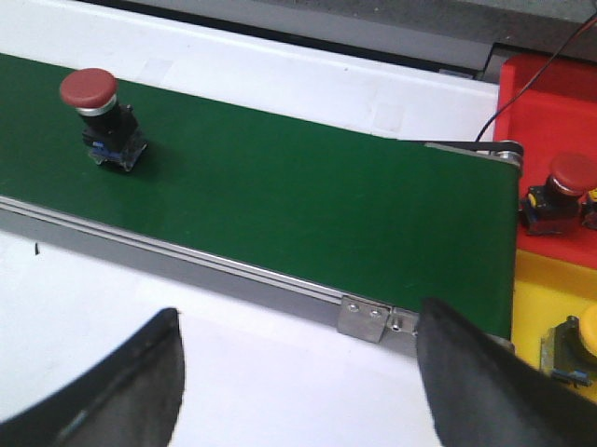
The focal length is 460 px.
> Does nudging the red button near <88, 88> toward the right edge of the picture mean closing in on the green conveyor belt near <395, 223> sideways?
yes
> If the picture were reflected across its vertical centre line, is the red button near <88, 88> then to the left or right of the green conveyor belt near <395, 223>?
right
> Zoomed in at the top of this image and scrolling down, which of the green conveyor belt near <395, 223> or the red button near <88, 88> comes into view first?
the red button
